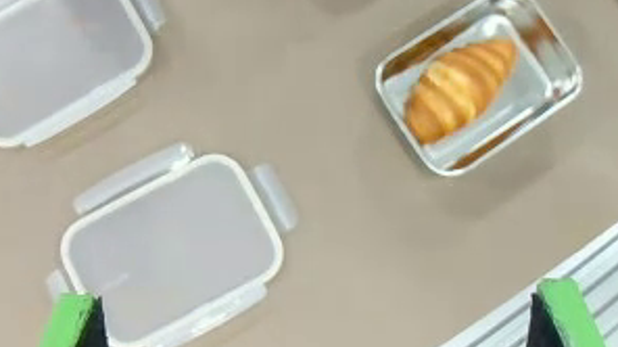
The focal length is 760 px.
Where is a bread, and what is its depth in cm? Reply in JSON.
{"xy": [460, 84], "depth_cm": 69.1}
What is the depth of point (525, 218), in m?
0.715
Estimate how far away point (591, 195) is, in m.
0.728
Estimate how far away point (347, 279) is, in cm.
68.5
